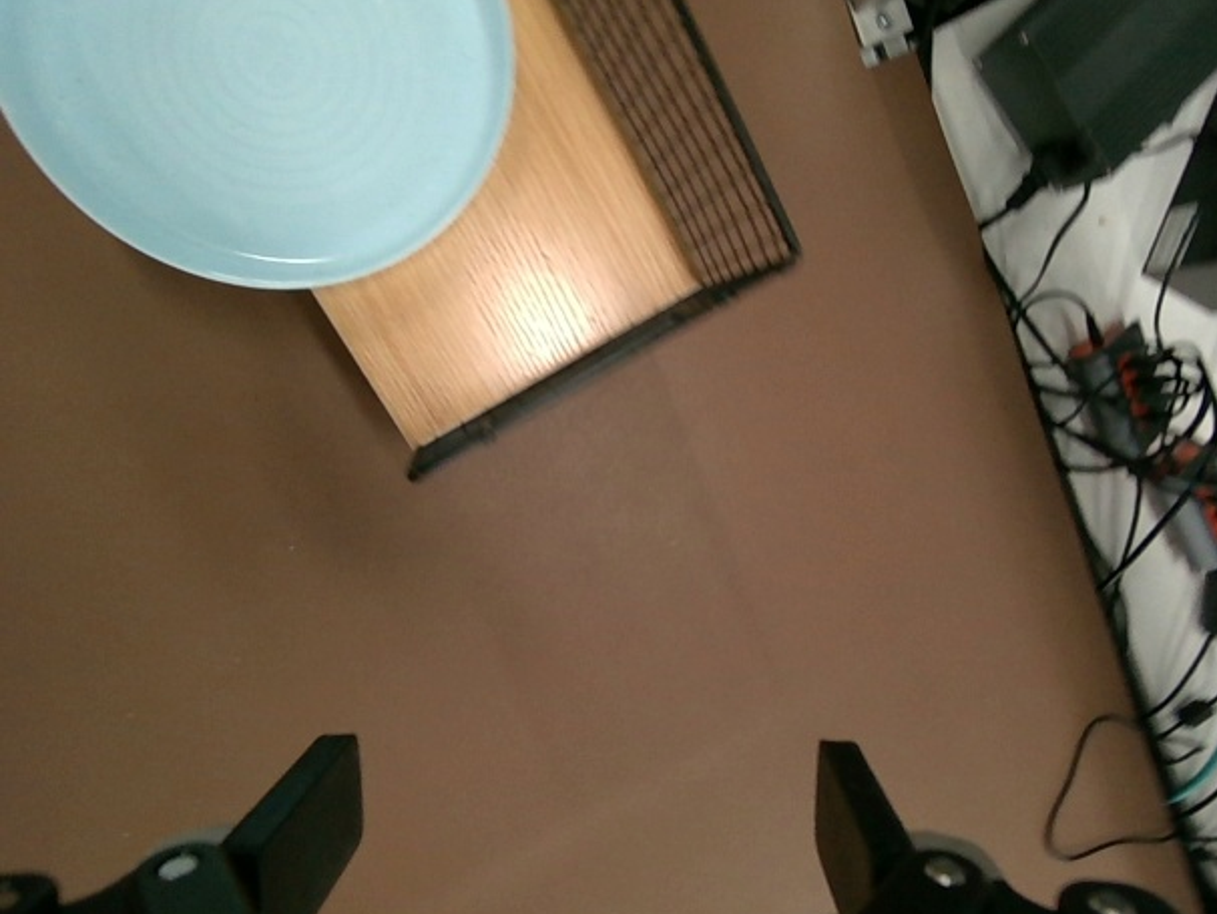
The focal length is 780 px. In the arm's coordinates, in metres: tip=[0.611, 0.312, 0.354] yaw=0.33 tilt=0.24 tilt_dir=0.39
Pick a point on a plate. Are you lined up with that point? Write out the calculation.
Plate: pixel (288, 141)
Going straight down, the gripper lands at: (495, 515)
Error right in the image ~ -0.092 m
Error up in the image ~ 0.188 m
Image right, in the arm's axes = (cos(yaw), sin(yaw)) = (cos(0.33), sin(0.33)) = (0.946, 0.324)
Image up, in the arm's axes = (-sin(yaw), cos(yaw)) = (-0.324, 0.946)
Move = error right * image right + error up * image up = -0.092 * (0.946, 0.324) + 0.188 * (-0.324, 0.946) = (-0.148, 0.148) m
Goal = tip + move = (0.611, 0.312) + (-0.148, 0.148) = (0.463, 0.460) m
Length of the move = sqrt((-0.148)**2 + 0.148**2) = 0.209 m
Lined up (within 0.02 m)? 0.209 >= 0.02, so no
